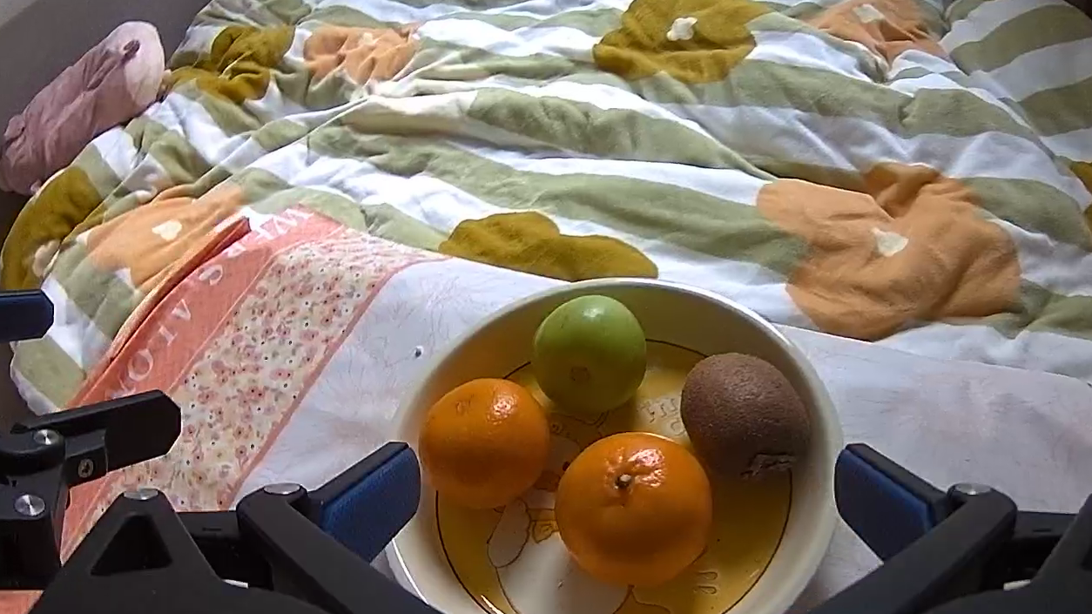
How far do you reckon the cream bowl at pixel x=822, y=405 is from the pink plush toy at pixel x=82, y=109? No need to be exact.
1.25 metres

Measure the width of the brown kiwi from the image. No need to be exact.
0.05 metres

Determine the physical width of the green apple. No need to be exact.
0.06 metres

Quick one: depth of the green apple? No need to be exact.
0.29 metres

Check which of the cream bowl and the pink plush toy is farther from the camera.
The pink plush toy

